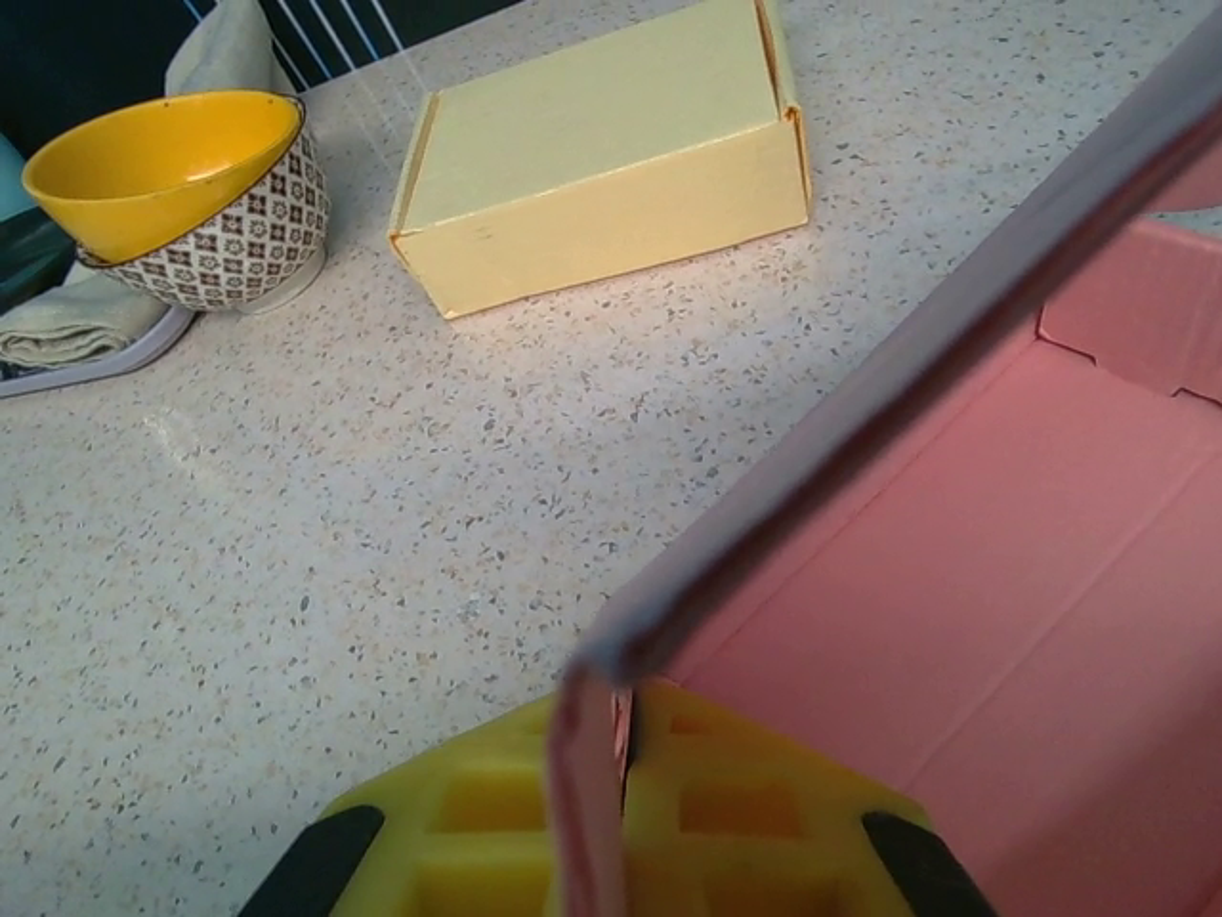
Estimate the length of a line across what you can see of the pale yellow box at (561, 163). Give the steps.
Real size ≈ 15.0 cm
Opposite edges: (393, 207), (794, 103)
Size in the image = √((794 − 393)² + (207 − 103)²) = 414 px
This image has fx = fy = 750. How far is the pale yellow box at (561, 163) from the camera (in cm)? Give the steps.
Depth = focal length × real size ÷ size in the image = 750 × 15.0 ÷ 414 = 27.2 cm
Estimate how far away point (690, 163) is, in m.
0.246
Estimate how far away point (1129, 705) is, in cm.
14.9
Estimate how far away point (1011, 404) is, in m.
0.193
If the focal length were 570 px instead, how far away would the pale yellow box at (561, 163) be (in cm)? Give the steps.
Depth = focal length × real size ÷ size in the image = 570 × 15.0 ÷ 414 = 20.7 cm
